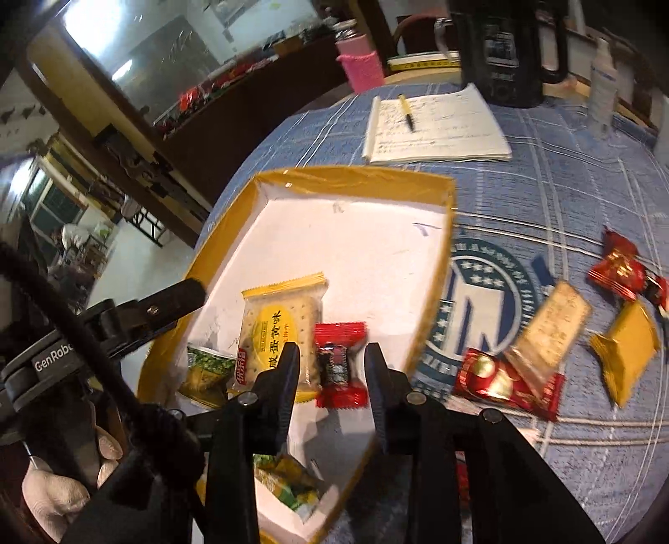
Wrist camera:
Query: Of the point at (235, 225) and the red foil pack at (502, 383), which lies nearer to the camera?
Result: The red foil pack at (502, 383), by the look of it.
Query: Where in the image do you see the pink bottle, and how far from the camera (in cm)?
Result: (360, 63), 39.3 cm
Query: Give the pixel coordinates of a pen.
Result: (407, 113)
